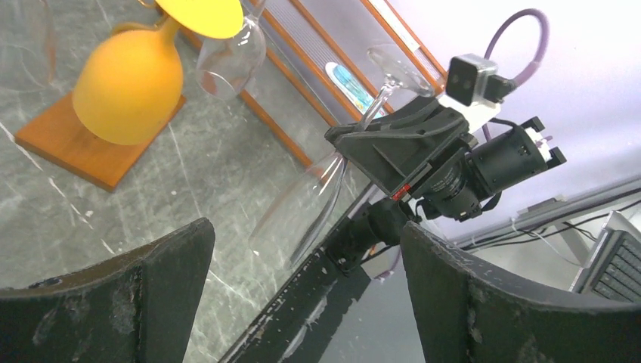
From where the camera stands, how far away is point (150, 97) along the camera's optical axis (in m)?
0.274

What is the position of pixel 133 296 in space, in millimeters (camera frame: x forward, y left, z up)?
(83, 48, -29)

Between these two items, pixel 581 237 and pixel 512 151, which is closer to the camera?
pixel 512 151

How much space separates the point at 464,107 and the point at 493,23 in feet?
1.457

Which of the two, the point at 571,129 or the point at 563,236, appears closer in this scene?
the point at 571,129

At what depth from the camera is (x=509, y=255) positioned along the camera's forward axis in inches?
39.41

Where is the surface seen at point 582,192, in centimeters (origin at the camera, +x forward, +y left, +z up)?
(69.9, -57.0, -1.9)

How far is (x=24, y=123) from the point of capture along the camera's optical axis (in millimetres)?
414

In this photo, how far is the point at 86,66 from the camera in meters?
0.275

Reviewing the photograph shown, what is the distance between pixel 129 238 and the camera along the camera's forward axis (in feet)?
1.405

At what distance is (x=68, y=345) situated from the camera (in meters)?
0.063

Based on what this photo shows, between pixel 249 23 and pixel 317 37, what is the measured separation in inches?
13.84

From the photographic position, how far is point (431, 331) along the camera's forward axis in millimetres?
106

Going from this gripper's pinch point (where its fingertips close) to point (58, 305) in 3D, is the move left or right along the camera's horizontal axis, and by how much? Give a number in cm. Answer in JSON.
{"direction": "left", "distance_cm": 4.2}

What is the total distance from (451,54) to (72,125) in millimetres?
703

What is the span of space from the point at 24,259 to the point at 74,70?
0.288 m

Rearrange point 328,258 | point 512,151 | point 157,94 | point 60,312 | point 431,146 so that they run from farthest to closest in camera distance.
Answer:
point 328,258 → point 512,151 → point 431,146 → point 157,94 → point 60,312

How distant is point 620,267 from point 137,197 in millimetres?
854

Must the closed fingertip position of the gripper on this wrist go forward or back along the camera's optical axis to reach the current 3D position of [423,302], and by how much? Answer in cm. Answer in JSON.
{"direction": "back", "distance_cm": 3.7}

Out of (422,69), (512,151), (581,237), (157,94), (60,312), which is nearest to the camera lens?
(60,312)

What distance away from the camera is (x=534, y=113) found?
0.677 meters

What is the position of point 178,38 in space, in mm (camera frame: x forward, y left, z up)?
(646, 281, 290)

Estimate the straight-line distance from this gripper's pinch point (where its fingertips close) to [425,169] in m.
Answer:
0.202

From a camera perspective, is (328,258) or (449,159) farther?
(328,258)

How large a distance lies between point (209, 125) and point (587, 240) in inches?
33.81

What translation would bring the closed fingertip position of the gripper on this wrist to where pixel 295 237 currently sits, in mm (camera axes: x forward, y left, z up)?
(158, 16, -33)

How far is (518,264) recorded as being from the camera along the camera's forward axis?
1.002 meters
